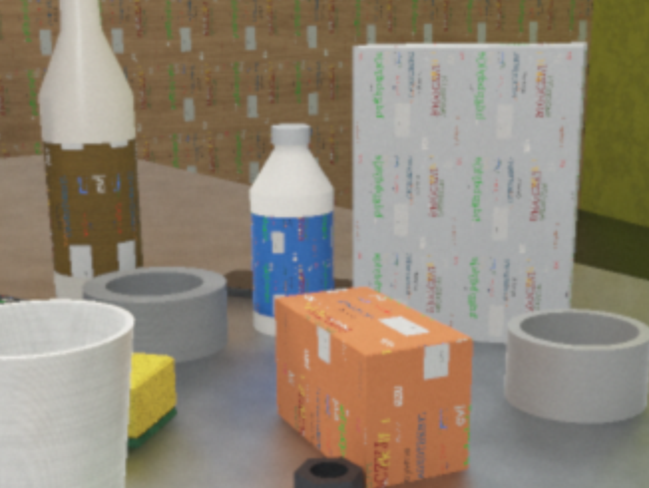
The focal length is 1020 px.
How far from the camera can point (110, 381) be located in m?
0.435

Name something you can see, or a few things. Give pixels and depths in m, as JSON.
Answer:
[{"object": "box", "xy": [466, 178], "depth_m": 0.772}, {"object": "bottle", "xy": [289, 226], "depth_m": 0.794}]

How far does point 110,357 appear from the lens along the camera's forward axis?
0.431m

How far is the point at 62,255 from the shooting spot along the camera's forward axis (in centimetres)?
85.0

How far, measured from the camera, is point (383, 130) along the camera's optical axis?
782mm

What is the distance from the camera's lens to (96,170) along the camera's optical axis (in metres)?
0.829

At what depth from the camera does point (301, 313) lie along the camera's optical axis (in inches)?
23.57

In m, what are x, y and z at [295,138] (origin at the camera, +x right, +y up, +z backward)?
(-0.023, 0.081, -0.799)

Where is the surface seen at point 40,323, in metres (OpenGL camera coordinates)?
(-0.137, -0.039, -0.491)

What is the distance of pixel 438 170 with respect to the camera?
77.7 cm

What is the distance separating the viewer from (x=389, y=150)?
2.573 ft
